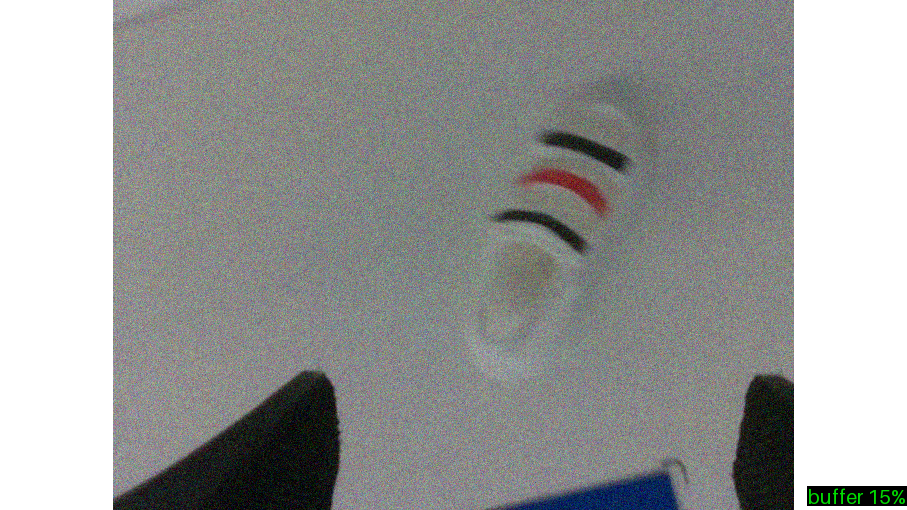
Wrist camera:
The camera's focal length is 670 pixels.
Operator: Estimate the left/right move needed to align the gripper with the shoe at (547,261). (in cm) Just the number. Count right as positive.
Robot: 1.4
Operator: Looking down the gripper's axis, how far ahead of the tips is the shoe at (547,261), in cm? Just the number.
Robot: 17.1
